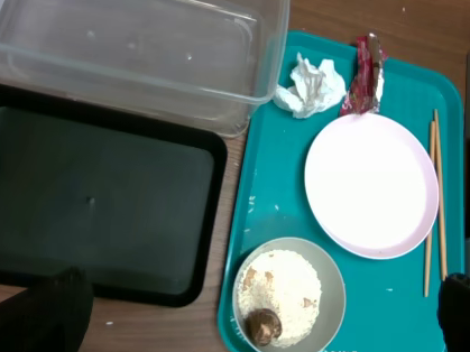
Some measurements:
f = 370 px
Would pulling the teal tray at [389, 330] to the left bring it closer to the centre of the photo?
yes
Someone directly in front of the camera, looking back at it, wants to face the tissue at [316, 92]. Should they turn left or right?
left
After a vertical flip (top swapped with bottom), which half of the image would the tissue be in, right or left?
right
